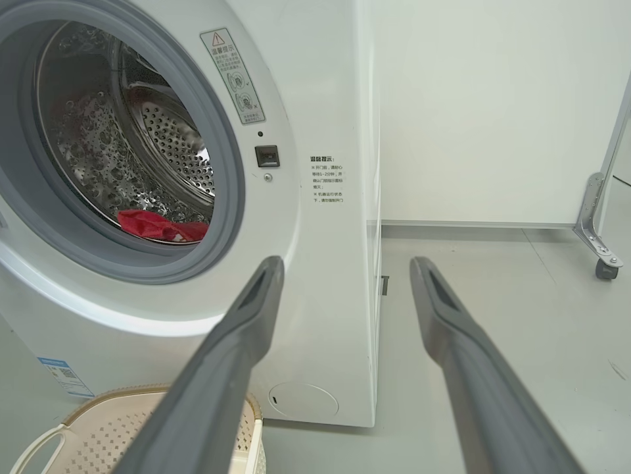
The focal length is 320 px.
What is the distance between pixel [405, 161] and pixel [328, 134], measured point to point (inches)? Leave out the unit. 25.6
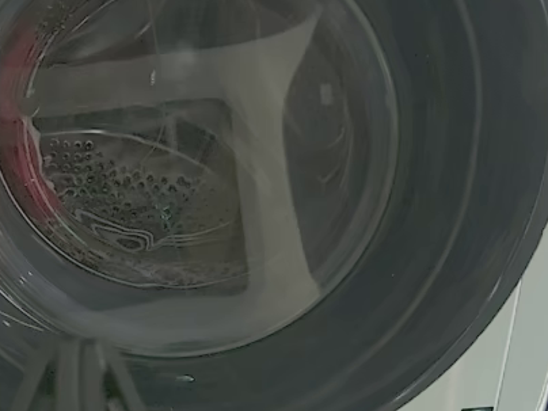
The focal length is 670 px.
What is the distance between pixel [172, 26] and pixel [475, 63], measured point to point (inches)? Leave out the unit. 7.2
